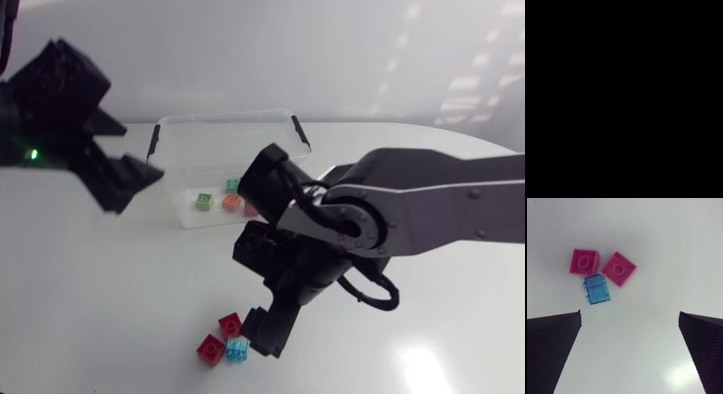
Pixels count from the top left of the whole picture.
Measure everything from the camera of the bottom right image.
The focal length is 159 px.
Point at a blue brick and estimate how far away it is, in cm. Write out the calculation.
Position in the image: (597, 289)
Endpoints: (593, 275), (599, 302)
Apparent size = sqrt((599 - 593)^2 + (302 - 275)^2) = 28 px
True size: about 3.2 cm
Depth = focal length * true size / apparent size = 159 * 3.2 / 28 = 18.2 cm
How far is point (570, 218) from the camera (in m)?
0.221
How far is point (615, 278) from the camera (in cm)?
18.7
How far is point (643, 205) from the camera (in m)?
0.221
